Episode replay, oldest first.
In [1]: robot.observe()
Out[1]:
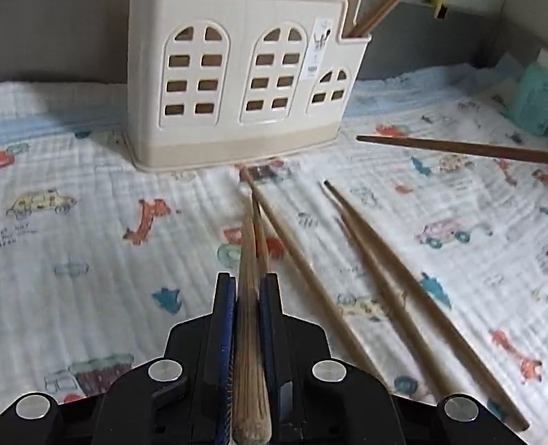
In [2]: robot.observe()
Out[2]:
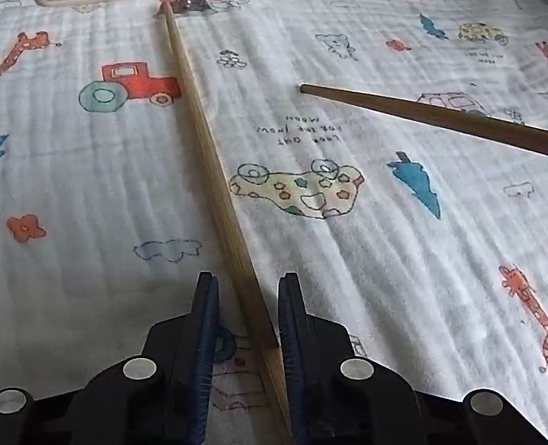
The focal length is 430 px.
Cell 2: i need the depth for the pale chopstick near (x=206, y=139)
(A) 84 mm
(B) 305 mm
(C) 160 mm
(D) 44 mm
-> (C) 160 mm
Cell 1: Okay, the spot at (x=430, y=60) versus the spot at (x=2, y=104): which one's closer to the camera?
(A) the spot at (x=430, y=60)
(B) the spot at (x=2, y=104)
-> (B) the spot at (x=2, y=104)
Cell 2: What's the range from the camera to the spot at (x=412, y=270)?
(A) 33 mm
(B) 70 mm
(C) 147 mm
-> (C) 147 mm
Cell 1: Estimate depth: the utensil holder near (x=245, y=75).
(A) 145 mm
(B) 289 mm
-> (B) 289 mm
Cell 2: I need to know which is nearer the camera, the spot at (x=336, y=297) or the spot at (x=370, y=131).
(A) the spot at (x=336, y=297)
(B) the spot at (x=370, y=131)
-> (A) the spot at (x=336, y=297)
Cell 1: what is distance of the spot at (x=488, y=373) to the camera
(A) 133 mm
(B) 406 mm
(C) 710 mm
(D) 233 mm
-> (D) 233 mm
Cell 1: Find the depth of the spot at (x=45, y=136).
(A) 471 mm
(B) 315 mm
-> (B) 315 mm
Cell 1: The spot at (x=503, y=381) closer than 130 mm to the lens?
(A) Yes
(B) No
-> (B) No
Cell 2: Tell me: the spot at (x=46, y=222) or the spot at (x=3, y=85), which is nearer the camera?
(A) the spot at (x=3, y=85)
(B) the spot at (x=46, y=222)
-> (B) the spot at (x=46, y=222)
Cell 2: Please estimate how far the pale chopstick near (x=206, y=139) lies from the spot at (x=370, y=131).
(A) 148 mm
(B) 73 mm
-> (B) 73 mm
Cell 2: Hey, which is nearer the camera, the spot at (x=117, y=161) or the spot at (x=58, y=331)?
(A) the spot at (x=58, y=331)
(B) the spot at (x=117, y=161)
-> (A) the spot at (x=58, y=331)
